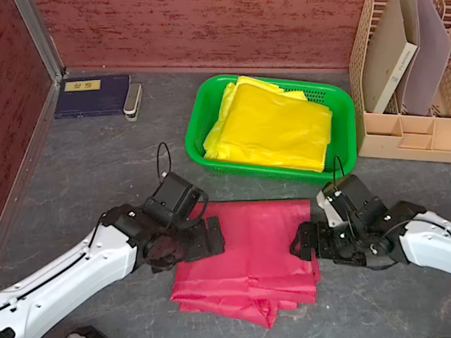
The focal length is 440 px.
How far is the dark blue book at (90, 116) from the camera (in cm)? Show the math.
Endpoints: (54, 118), (125, 114)
Real size ≈ 18.1 cm
Size in pixels = √((125 − 54)² + (118 − 114)²) = 71 px
Distance from the camera = focal length × real size / size in pixels = 440 × 18.1 / 71 = 112.2 cm
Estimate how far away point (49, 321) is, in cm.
47.4
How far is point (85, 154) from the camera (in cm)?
105.4
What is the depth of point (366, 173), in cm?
102.8
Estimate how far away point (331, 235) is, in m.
0.774
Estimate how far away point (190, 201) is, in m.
0.680
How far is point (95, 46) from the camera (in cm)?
120.6
